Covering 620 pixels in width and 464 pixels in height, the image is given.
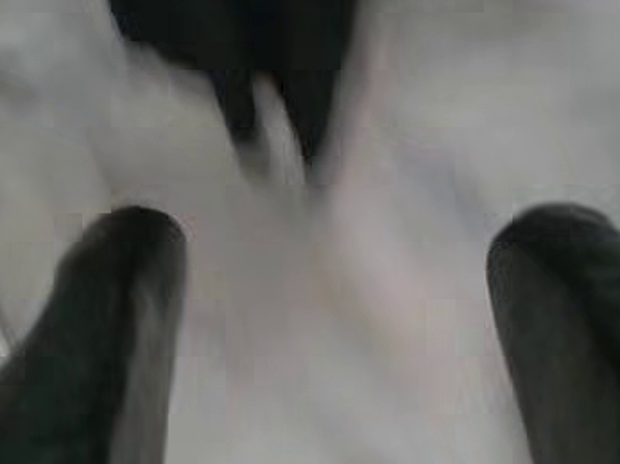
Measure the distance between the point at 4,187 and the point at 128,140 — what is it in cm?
16.1

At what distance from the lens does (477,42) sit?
2.856 ft

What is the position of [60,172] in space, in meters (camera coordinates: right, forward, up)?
(-0.304, 0.860, 0.072)

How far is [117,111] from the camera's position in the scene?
34.97 inches

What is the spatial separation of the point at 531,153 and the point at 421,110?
0.13 metres

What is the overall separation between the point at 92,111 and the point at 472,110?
468mm

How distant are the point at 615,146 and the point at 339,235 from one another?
1.074 feet

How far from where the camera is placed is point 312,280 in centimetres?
76.9

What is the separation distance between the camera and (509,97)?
83.8 centimetres

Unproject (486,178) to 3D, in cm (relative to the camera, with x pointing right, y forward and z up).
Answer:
(19.6, 79.9, 6.0)

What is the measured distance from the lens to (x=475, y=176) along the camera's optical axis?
2.626ft

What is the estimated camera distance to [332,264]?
775mm

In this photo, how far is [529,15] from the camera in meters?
0.88

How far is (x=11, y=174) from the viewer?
34.08 inches

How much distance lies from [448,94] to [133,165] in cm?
38.5

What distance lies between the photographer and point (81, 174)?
2.805 feet

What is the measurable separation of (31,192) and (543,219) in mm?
839

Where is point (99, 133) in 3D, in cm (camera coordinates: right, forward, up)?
(-26.1, 87.8, 12.3)
